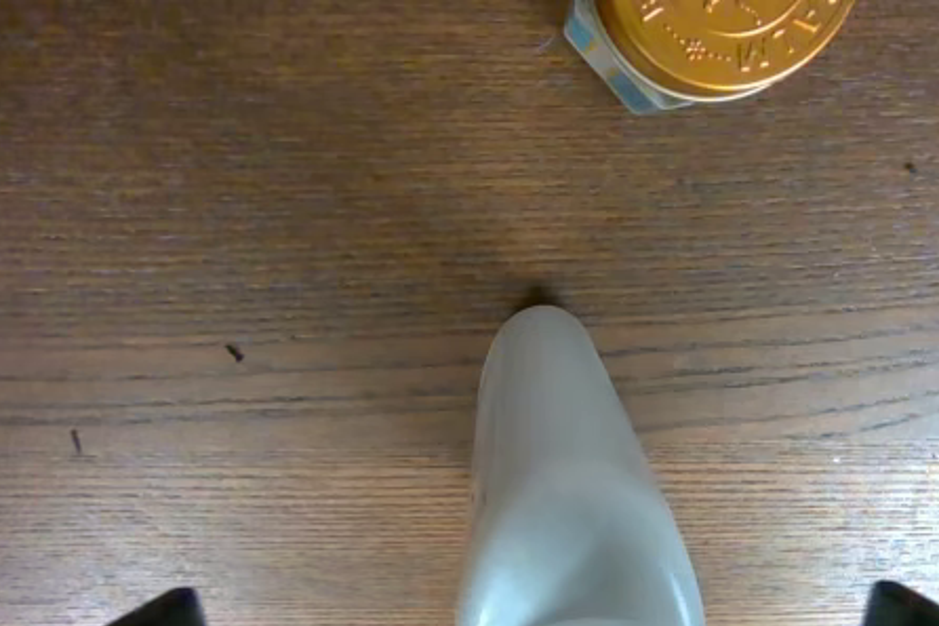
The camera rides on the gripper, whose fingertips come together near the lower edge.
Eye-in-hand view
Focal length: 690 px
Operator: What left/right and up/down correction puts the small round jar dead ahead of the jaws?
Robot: You'd go 2.1 cm right and 7.1 cm up.
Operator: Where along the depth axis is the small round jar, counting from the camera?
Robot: About 10.0 cm.
